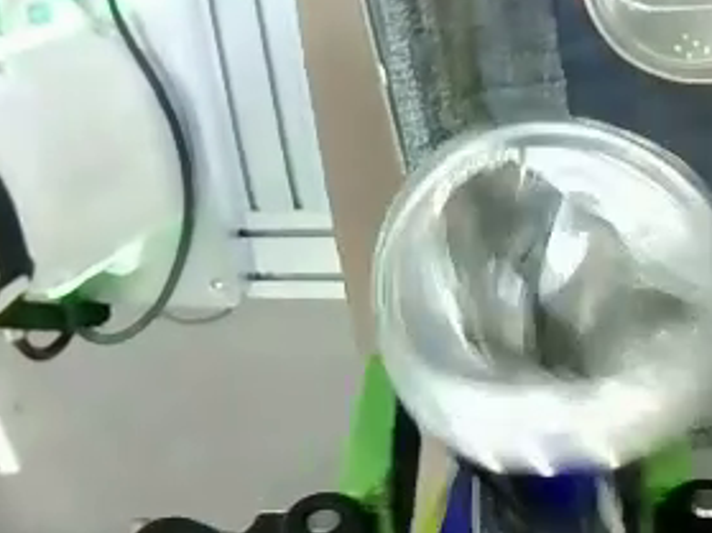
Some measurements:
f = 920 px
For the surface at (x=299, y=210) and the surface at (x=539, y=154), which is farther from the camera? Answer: The surface at (x=299, y=210).
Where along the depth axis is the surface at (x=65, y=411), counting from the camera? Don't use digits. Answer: One thousand seven hundred ninety-three millimetres.
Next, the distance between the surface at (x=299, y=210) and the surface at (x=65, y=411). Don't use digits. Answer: One thousand three hundred ninety-eight millimetres.
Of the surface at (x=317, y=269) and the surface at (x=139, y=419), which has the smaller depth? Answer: The surface at (x=317, y=269).
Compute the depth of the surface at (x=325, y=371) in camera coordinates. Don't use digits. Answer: One thousand five hundred six millimetres.
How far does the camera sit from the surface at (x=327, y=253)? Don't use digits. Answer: Five hundred fifty-nine millimetres.
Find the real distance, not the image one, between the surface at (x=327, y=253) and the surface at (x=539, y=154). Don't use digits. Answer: Four hundred thirty-two millimetres.
